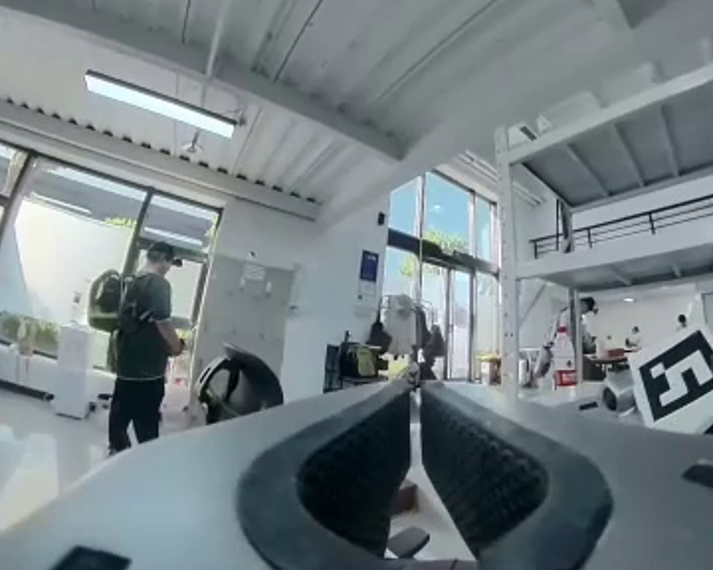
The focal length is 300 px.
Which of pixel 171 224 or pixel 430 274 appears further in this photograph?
pixel 430 274

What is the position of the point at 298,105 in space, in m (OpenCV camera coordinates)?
(-0.476, -1.319, 2.001)

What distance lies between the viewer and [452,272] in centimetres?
572.5

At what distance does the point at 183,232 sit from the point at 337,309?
2.240 m

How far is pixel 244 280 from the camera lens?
3.332 meters

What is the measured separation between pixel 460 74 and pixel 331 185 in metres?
2.200

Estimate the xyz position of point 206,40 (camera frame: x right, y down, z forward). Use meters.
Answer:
(-1.099, -1.605, 1.577)

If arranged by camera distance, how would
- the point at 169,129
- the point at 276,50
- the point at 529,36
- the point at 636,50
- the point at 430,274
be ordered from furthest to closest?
the point at 430,274, the point at 169,129, the point at 276,50, the point at 529,36, the point at 636,50

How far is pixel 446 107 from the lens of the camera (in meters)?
1.965

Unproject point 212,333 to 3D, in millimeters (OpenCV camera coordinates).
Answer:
(-1517, 532, 3122)

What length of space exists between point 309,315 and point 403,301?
155.8 cm

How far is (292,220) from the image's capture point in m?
3.983

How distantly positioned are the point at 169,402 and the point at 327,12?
3.821 m

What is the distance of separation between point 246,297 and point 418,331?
2579 millimetres

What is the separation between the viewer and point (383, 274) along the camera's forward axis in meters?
4.652

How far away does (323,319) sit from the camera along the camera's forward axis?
3.931 meters

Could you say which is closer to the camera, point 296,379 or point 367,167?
point 367,167

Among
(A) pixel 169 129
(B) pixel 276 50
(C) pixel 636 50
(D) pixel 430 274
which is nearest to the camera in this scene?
(C) pixel 636 50

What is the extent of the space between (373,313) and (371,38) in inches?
141.07

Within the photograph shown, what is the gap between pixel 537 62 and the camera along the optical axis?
131.1cm

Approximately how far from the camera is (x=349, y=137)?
7.266 feet

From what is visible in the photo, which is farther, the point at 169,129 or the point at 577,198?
the point at 169,129

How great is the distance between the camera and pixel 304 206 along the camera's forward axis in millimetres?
4024
